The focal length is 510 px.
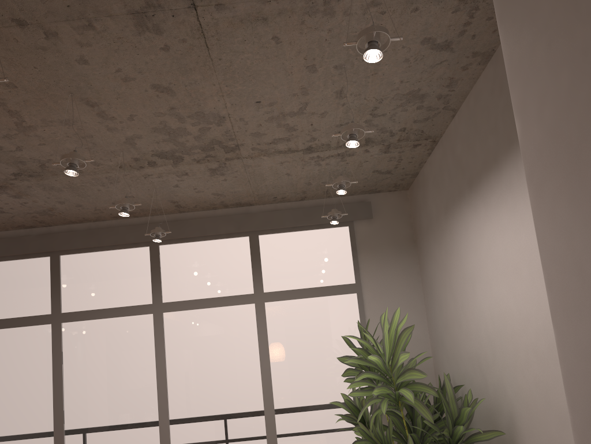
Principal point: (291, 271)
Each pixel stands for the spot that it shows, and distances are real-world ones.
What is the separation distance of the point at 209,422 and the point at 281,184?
7.76 ft

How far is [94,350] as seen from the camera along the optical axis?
16.5ft

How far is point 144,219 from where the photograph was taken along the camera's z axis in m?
5.25

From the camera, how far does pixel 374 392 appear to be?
3.17m

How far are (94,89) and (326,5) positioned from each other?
1.37 metres

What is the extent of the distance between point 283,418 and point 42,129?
10.5 feet

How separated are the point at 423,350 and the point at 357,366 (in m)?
0.86

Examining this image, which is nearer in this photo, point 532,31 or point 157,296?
point 532,31

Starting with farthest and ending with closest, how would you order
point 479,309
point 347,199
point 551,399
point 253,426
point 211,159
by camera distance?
point 347,199, point 253,426, point 211,159, point 479,309, point 551,399

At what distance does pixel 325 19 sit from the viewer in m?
2.44

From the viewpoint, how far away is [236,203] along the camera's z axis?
5121mm

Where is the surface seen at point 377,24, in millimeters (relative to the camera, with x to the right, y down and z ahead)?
(422, -1216, 2512)

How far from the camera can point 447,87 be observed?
3.20 metres

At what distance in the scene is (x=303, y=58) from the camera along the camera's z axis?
273 cm

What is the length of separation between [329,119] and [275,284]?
204 cm

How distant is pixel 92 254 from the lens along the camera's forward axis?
204 inches

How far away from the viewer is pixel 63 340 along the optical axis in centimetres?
506

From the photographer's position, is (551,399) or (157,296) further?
(157,296)

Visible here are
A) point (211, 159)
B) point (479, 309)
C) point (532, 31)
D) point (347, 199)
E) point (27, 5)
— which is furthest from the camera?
point (347, 199)

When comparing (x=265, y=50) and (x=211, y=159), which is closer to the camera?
(x=265, y=50)

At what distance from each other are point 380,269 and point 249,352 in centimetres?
155

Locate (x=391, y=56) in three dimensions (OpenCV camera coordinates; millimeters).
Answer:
(546, -1180, 2799)

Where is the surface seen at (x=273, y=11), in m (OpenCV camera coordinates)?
(-0.08, -1.19, 2.34)
